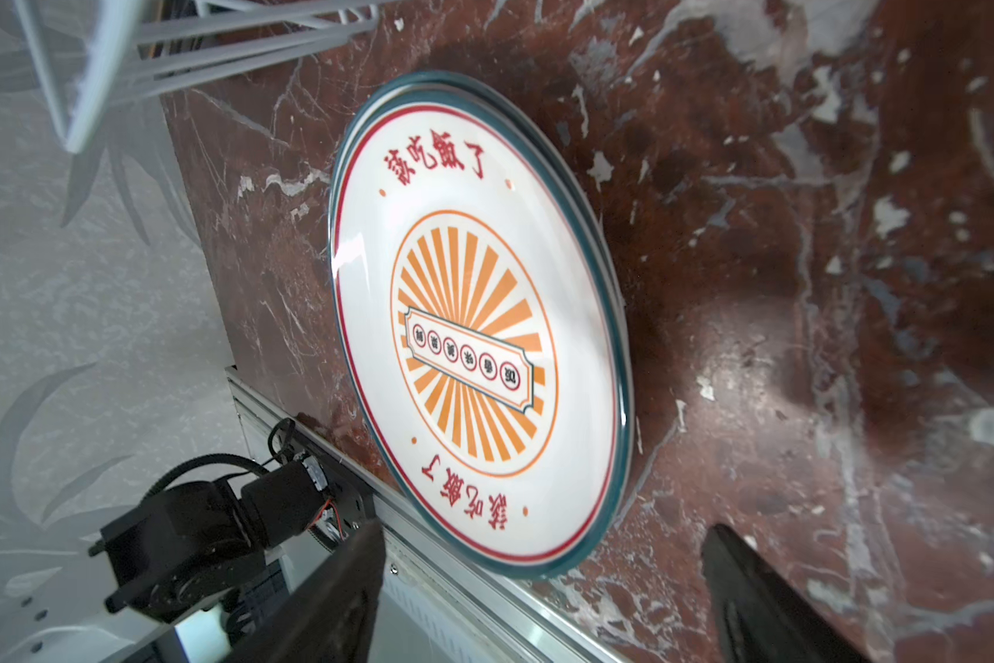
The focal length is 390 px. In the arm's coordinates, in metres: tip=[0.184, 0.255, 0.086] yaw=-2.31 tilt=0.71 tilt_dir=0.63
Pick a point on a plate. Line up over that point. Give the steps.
Plate: at (476, 285)
Spot straight below the gripper: (621, 447)
Offset right in the image ~ -0.077 m
Offset up in the image ~ 0.035 m
Image right, in the arm's axes = (cos(yaw), sin(yaw)) = (cos(-2.31), sin(-2.31)) = (-0.674, -0.739)
Image up, in the arm's axes = (-sin(yaw), cos(yaw)) = (0.739, -0.674)
Move = offset right * image right + offset up * image up = -0.077 * (-0.674, -0.739) + 0.035 * (0.739, -0.674) = (0.078, 0.033) m
Goal = tip + move = (0.184, 0.255) + (0.078, 0.033) = (0.262, 0.288) m
Length of the move = sqrt(0.078**2 + 0.033**2) = 0.085 m
Lined up already (within 0.02 m)? 0.085 >= 0.02, so no
